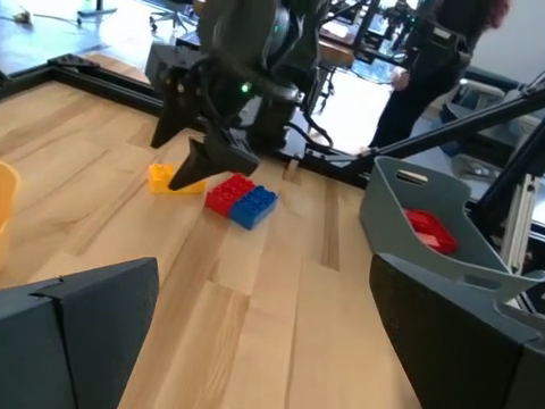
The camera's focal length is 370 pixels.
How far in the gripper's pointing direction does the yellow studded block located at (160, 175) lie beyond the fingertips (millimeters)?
I'd say 314 mm.
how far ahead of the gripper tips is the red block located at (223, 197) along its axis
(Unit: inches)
I'd say 12.1 in.
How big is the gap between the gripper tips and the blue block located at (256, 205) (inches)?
12.6 in.
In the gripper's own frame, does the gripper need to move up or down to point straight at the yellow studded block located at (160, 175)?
The gripper should go down.
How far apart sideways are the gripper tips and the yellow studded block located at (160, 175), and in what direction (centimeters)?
Something like 9.2 cm to the left.
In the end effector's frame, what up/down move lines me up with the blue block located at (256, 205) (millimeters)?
It's 87 mm down.
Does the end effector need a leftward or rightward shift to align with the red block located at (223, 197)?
Left!
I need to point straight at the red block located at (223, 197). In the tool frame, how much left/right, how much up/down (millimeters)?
It's 20 mm to the left and 78 mm down.
